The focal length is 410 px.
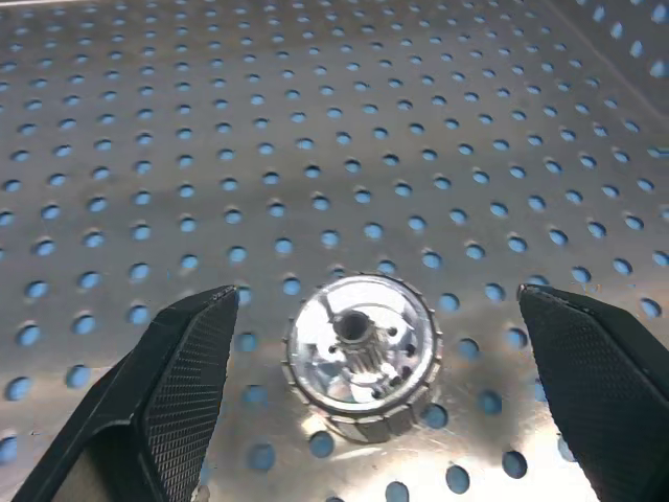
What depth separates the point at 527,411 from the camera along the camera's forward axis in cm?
12.6

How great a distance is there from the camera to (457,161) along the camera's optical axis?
18.6 centimetres

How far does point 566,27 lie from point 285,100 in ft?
0.57

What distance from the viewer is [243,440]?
120 mm

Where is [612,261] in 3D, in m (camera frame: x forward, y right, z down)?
(0.158, 0.110, 0.006)

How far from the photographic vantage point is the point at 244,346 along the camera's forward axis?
136mm

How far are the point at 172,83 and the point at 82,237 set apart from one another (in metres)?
0.10

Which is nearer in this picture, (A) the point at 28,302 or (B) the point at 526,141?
(A) the point at 28,302

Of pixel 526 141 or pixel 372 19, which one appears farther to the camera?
pixel 372 19

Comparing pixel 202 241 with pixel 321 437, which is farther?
pixel 202 241

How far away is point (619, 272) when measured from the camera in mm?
156

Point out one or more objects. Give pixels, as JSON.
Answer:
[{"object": "shiny knurled metal roller", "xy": [360, 358]}]

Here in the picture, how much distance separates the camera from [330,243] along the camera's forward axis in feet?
0.53

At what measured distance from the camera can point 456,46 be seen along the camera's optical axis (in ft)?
0.78

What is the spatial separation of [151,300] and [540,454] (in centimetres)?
13.3

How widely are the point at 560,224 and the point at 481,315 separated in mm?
58

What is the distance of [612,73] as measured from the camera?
0.727ft

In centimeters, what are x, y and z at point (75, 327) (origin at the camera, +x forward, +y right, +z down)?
(13.8, -8.4, 2.7)
